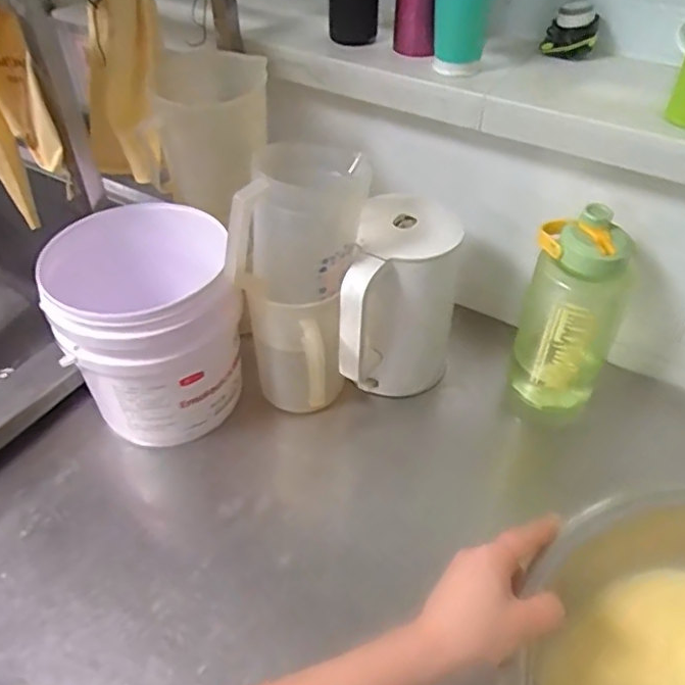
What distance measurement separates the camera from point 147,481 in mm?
757

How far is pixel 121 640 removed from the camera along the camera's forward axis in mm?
622

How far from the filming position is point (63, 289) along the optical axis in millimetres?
698

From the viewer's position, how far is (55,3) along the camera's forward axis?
642 mm

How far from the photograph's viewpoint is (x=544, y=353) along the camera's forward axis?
766mm

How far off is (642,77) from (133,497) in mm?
809

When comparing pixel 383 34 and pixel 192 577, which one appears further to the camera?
pixel 383 34

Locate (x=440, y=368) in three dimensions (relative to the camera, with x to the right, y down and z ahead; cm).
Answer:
(13.8, 3.6, 88.0)

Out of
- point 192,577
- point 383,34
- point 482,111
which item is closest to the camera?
point 192,577

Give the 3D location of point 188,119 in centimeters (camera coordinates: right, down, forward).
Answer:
(-17.2, -24.8, 68.9)

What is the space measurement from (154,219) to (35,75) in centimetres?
19.7

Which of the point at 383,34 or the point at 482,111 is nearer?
the point at 482,111

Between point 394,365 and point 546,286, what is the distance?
0.221 meters

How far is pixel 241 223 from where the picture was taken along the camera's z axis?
2.066 feet

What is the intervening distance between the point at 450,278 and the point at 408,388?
0.585 feet

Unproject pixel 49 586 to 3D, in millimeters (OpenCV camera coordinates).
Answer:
(-312, 260, 668)

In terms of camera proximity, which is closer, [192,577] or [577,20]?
[192,577]

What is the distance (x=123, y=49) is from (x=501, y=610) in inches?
28.03

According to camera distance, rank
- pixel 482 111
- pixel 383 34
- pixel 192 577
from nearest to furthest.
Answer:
pixel 192 577 < pixel 482 111 < pixel 383 34

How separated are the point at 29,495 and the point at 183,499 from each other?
183 mm

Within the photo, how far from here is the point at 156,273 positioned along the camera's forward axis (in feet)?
2.398

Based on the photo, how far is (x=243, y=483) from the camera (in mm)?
750

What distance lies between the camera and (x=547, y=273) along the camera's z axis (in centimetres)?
73.4
